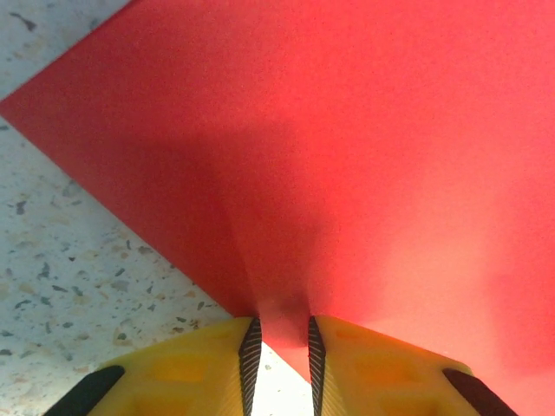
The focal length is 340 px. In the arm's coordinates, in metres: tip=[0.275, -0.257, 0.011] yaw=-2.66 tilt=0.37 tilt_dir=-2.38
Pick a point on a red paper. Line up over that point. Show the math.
Red paper: at (343, 159)
Where the gripper would land: (281, 330)
Gap right in the picture ≈ 0.015 m
Gap up in the picture ≈ 0.048 m
Picture right, in the arm's axes = (cos(yaw), sin(yaw)) = (cos(-2.66), sin(-2.66)) = (-0.886, -0.463)
Picture up, in the arm's axes = (-sin(yaw), cos(yaw)) = (0.463, -0.886)
Move = gap right × picture right + gap up × picture up = 0.015 × (-0.886, -0.463) + 0.048 × (0.463, -0.886) = (0.009, -0.049) m
New position = tip + move = (0.275, -0.257) + (0.009, -0.049) = (0.284, -0.306) m
Length of the move = √(0.009² + (-0.049)²) = 0.050 m
Lined up already (within 0.02 m)? 0.050 ≥ 0.02, so no
